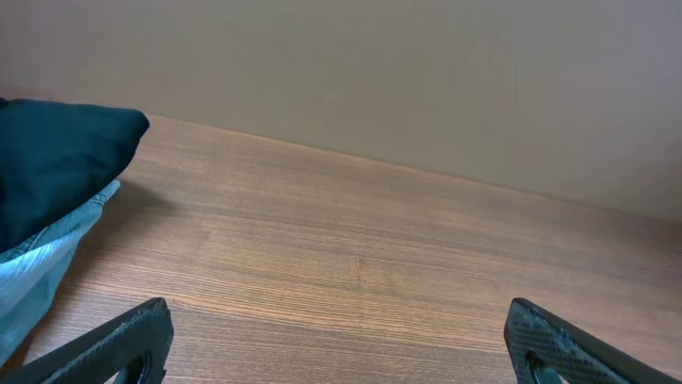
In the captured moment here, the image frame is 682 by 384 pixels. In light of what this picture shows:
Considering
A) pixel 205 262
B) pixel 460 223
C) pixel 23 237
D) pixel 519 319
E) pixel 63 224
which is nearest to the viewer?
pixel 519 319

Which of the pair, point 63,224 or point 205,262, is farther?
point 205,262

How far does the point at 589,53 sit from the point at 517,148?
0.180 m

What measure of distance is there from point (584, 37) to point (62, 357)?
688 millimetres

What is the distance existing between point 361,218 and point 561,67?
0.415 metres

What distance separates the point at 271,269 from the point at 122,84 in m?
0.439

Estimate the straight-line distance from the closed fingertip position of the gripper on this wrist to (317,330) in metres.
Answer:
0.216

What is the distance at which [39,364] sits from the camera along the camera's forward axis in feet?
0.199

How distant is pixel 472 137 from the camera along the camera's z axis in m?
0.616

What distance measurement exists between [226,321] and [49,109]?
24.9 cm

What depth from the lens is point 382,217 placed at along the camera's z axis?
18.62 inches

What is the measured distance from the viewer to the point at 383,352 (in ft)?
0.952

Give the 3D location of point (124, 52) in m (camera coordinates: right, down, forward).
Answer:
(-0.337, -0.218, 0.531)

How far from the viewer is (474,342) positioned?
322 millimetres

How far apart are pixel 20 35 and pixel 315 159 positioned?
479mm

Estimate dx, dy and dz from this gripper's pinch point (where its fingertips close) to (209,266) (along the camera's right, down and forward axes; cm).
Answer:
(-12.4, 3.5, 23.0)

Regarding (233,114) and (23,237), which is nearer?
(23,237)

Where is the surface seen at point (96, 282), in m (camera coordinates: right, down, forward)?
(-0.202, 0.073, 0.282)

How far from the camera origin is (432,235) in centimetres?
46.3

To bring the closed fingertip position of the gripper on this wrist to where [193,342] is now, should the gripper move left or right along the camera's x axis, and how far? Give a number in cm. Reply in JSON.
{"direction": "left", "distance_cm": 11.0}

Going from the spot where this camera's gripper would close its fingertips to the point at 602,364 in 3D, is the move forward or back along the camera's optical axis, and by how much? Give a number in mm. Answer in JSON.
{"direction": "back", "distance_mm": 34}

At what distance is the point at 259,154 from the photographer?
1.798ft

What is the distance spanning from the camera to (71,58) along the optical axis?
21.00 inches

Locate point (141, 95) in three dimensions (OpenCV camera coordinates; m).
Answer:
(-0.331, -0.161, 0.567)

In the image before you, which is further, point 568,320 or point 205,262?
point 568,320

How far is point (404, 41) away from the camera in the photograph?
52.8 cm

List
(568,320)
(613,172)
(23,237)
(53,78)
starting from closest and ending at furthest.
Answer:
(23,237) → (568,320) → (53,78) → (613,172)
